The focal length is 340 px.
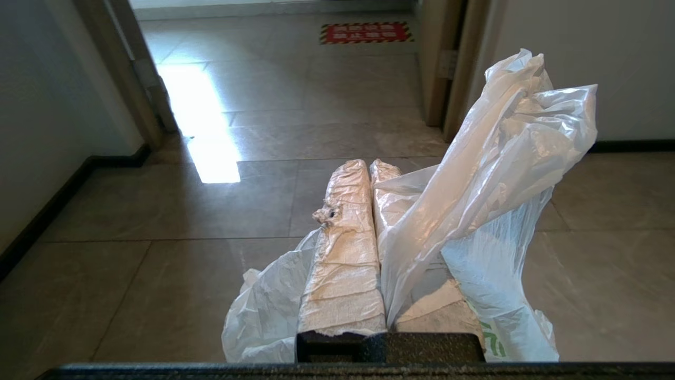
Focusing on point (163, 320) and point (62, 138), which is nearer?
point (163, 320)

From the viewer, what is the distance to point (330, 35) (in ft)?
7.50

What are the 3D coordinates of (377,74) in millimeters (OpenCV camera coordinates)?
(207, -616, 1793)

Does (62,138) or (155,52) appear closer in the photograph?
(62,138)

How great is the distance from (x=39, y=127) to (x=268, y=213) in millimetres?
748

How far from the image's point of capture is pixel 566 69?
1.04 m

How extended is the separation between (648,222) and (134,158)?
5.568ft

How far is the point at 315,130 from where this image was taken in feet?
4.63

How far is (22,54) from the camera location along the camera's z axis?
98.8cm

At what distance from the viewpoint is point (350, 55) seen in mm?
2012

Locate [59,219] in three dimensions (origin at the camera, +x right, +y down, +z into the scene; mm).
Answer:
(-888, 89, 1081)

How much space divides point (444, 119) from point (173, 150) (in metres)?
1.08

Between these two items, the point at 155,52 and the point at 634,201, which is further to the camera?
the point at 155,52

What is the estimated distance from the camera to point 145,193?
115.6 cm

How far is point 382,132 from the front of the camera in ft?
4.52

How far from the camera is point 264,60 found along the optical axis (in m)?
1.99

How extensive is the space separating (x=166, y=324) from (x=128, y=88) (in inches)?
32.83

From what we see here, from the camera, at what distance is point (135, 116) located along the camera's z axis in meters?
1.23

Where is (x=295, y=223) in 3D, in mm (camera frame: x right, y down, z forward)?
(-128, 97, 1037)

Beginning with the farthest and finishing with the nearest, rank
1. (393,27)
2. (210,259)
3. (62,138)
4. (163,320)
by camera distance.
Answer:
(393,27) > (62,138) > (210,259) > (163,320)

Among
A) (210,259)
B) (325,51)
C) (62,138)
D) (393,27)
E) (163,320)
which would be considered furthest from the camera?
(393,27)

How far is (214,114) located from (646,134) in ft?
5.59

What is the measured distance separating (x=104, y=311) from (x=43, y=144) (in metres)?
0.60
